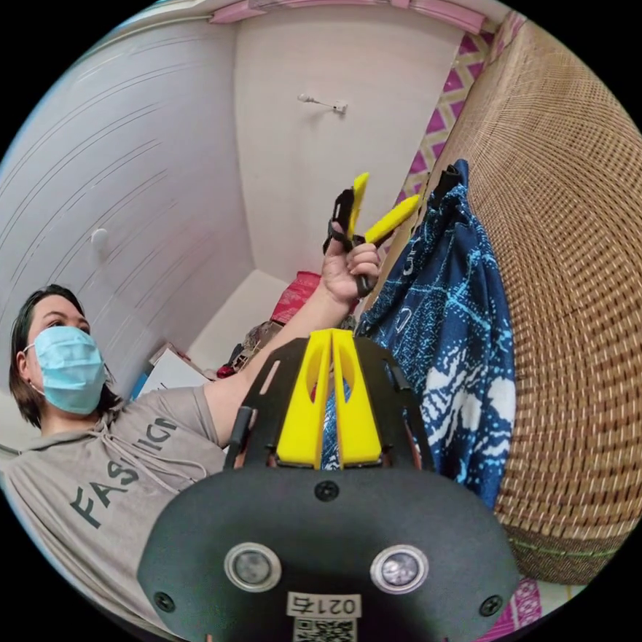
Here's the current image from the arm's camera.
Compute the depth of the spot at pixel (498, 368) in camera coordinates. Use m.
0.12 meters

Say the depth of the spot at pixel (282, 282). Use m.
4.53 meters

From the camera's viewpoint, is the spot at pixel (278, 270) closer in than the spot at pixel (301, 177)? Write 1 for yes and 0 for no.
0

